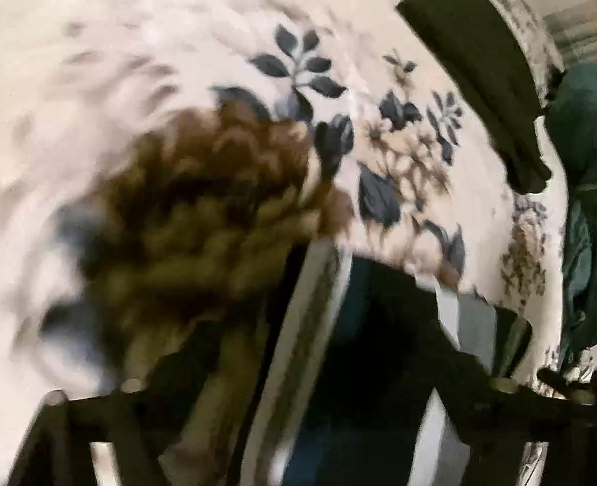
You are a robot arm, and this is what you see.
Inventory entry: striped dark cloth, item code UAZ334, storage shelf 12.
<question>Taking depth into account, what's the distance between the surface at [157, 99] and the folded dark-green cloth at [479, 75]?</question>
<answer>They're about 0.326 m apart.</answer>
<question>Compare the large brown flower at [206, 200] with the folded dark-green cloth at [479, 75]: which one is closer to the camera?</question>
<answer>Going with the large brown flower.</answer>
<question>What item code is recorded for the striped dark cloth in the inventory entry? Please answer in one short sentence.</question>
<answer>The recorded item code is UAZ334.</answer>
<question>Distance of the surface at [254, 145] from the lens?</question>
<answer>It's roughly 0.167 m from the lens.</answer>
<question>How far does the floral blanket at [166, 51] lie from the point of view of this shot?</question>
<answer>Depth: 0.141 m.</answer>
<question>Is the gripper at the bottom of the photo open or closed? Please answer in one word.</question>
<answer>Open</answer>
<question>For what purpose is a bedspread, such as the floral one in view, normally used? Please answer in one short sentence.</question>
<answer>It is normally used to cover a bed.</answer>
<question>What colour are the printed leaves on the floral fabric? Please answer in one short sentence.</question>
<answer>The printed leaves are dark blue-grey.</answer>
